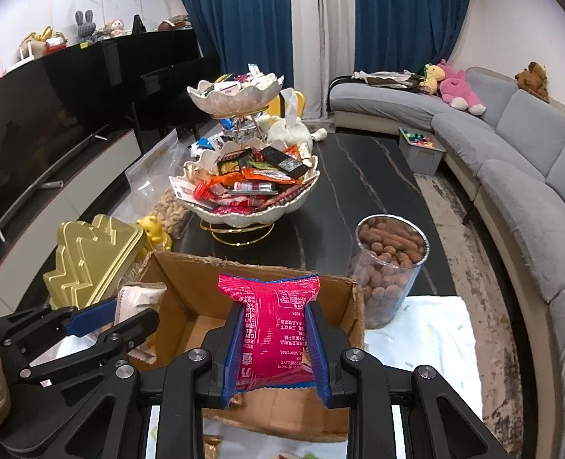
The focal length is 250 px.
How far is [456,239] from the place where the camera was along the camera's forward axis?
992mm

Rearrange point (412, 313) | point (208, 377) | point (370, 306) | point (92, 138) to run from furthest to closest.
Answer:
1. point (92, 138)
2. point (412, 313)
3. point (370, 306)
4. point (208, 377)

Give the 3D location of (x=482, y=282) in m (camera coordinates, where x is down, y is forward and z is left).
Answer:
(0.215, 0.797, -0.881)

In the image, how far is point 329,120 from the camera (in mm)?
2136

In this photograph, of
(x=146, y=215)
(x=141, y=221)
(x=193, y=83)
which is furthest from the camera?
(x=193, y=83)

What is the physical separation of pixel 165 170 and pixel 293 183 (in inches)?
11.54

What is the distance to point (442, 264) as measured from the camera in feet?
1.36

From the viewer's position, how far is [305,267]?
1.415 feet

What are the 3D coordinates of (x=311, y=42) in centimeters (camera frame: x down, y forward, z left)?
(-171.7, 176.5, -27.9)

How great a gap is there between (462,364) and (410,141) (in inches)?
56.10

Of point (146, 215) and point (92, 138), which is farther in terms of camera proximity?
point (92, 138)

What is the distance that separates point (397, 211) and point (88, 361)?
1.943 feet

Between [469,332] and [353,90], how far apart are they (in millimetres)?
1684

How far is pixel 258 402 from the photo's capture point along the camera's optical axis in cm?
25.5

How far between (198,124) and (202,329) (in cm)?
189.0

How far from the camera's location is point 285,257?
0.45 m

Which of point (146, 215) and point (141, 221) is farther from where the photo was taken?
point (146, 215)

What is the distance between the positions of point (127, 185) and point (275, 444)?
1.67m

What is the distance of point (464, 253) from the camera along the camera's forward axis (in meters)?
0.92

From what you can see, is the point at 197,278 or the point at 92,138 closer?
the point at 197,278

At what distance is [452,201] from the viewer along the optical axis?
1.21 m

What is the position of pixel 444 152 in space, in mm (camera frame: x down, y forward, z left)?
(-495, 1243, -1010)

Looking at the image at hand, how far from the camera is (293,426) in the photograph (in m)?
0.23
